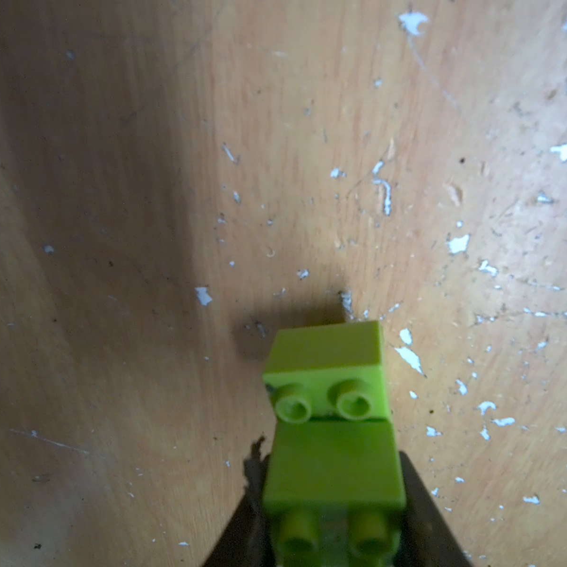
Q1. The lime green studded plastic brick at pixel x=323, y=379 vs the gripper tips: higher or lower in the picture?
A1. higher

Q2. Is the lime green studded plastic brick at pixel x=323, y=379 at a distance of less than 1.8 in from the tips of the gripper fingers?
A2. yes

